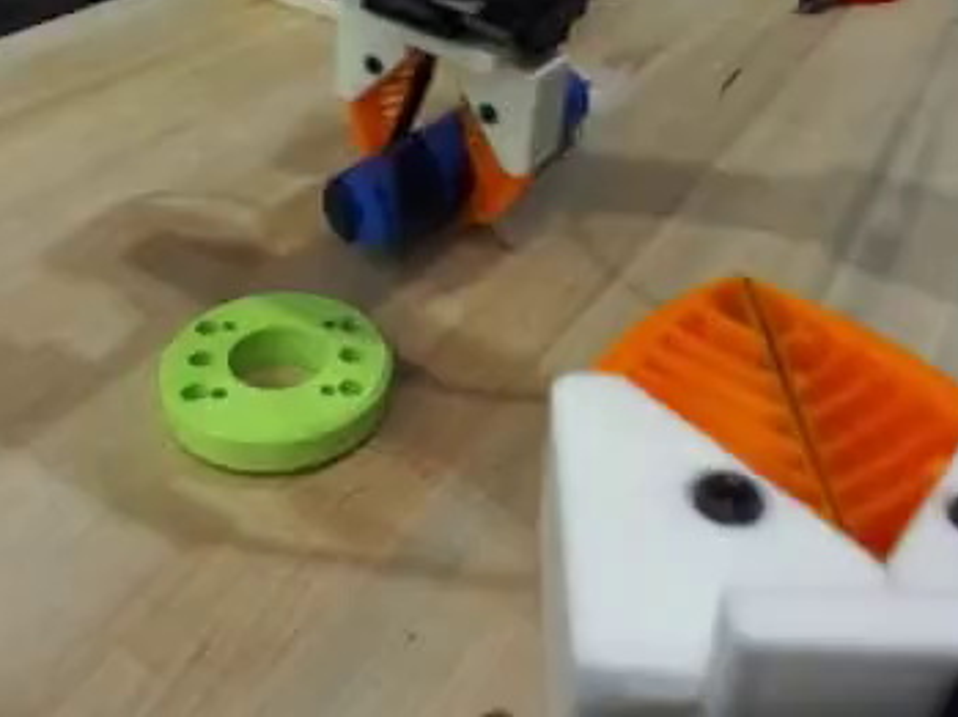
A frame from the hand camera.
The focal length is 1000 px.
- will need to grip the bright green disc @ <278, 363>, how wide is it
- 0.084 m.
